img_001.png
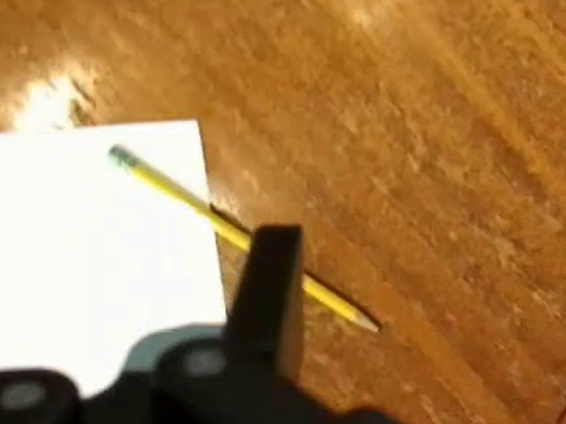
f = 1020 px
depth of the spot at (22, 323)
0.582 m

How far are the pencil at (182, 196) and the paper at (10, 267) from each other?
0.106 m

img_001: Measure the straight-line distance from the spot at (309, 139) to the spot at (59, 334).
0.182 m

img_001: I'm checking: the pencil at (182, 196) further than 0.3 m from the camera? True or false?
true

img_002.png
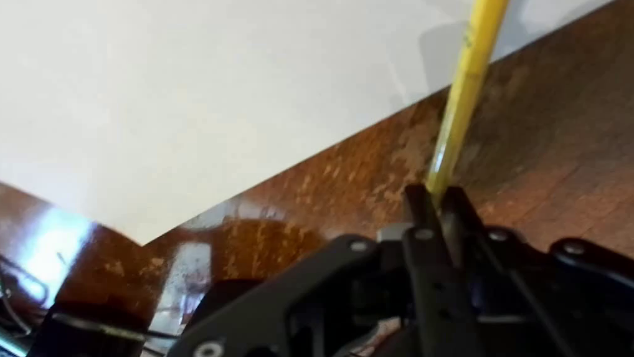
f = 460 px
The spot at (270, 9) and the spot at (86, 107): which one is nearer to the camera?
the spot at (270, 9)

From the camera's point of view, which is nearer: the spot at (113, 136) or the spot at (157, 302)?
the spot at (113, 136)

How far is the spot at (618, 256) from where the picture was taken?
0.113 m

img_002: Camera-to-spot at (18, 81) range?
0.166 m

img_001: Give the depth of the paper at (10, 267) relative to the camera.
0.570 m

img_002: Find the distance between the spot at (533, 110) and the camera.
0.140 m

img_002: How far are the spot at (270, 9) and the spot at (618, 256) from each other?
0.113 m

